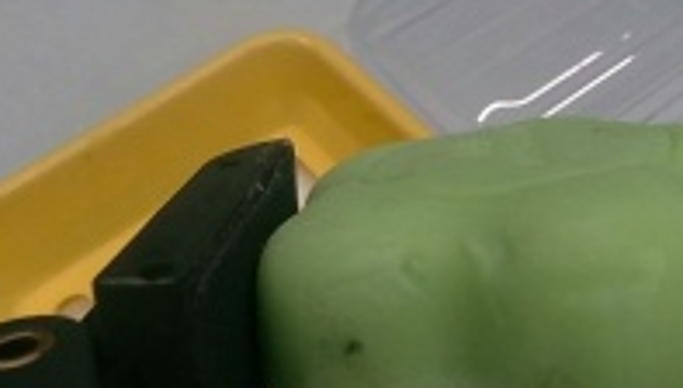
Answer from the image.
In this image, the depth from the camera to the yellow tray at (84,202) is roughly 8.7 in.
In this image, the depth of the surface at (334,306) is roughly 2.9 in.
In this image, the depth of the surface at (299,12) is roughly 11.2 in.
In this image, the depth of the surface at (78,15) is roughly 11.6 in.
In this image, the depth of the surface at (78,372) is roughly 2.6 in.
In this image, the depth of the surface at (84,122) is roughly 10.5 in.
